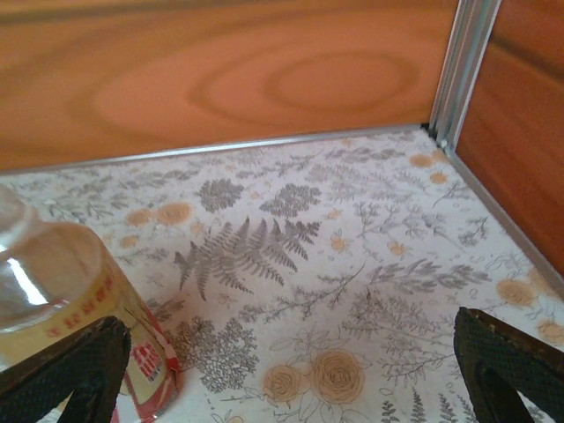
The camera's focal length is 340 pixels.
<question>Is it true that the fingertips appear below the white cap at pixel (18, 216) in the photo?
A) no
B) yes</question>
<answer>B)</answer>
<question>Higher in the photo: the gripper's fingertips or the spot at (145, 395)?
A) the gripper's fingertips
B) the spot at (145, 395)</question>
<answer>A)</answer>
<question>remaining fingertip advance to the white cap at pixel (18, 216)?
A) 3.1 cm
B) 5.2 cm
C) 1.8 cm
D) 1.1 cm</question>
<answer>B)</answer>
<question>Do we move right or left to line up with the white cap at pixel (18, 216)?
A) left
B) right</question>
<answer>A)</answer>
